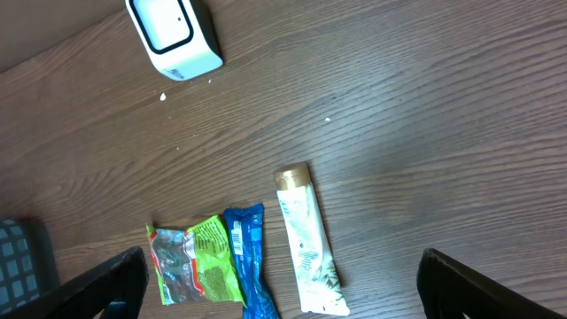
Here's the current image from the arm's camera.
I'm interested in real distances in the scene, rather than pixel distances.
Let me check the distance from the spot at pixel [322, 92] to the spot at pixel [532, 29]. 250 mm
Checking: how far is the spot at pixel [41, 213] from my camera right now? 571 mm
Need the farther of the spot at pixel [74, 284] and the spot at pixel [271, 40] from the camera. The spot at pixel [271, 40]
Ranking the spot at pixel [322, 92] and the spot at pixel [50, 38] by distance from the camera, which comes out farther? The spot at pixel [50, 38]
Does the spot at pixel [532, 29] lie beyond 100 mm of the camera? Yes
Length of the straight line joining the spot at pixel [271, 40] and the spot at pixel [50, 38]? 427 mm
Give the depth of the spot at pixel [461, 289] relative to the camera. 72 mm
